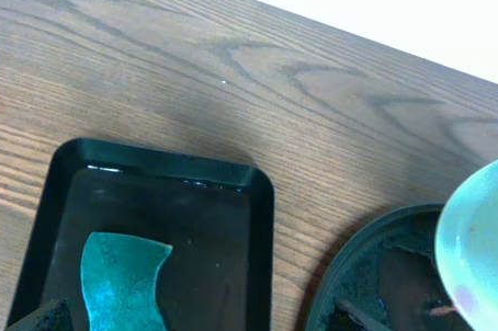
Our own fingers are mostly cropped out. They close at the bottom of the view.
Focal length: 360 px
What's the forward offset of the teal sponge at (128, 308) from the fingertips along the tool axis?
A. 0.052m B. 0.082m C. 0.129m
C. 0.129m
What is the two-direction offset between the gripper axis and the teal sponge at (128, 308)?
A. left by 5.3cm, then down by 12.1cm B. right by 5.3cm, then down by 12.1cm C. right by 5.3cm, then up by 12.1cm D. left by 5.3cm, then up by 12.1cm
A. left by 5.3cm, then down by 12.1cm
